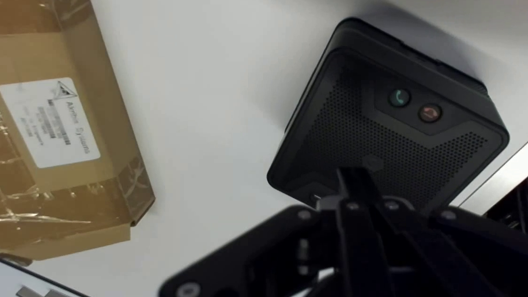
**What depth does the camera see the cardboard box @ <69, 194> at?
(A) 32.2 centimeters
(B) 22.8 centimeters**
(A)

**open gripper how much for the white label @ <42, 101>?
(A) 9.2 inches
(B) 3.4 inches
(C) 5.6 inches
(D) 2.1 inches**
(D)

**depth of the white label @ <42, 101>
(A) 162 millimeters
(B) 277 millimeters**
(B)

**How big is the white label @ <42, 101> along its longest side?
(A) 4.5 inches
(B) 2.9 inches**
(B)

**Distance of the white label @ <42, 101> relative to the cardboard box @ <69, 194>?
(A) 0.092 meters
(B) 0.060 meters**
(A)

